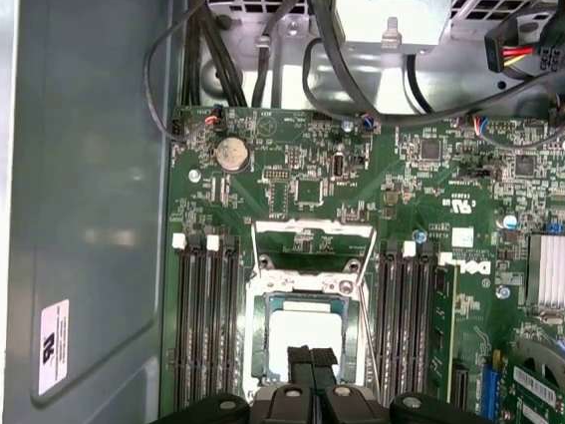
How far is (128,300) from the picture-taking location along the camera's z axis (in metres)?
0.20

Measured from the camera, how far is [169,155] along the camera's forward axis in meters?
0.25

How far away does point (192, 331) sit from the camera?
247mm

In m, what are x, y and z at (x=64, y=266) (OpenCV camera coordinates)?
(-0.081, 0.020, 0.146)

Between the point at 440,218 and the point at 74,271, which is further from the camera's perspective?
the point at 440,218

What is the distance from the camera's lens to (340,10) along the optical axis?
0.16 m

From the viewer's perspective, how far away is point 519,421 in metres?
0.21

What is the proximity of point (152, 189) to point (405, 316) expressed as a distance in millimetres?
171

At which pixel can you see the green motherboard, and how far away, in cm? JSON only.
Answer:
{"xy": [295, 180], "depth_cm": 24.7}

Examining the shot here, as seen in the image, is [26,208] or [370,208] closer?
[26,208]

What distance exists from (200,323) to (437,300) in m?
0.14

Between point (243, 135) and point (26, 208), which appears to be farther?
point (243, 135)

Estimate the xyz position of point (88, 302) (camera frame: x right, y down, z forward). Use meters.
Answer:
(-0.081, 0.038, 0.164)

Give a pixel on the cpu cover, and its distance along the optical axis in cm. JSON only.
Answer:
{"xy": [312, 243], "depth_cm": 24.6}

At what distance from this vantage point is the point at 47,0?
129mm

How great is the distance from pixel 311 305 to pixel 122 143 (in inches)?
5.52

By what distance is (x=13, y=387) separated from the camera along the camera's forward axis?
0.12 metres

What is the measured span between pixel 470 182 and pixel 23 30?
0.767 feet

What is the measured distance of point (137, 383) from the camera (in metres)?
0.23
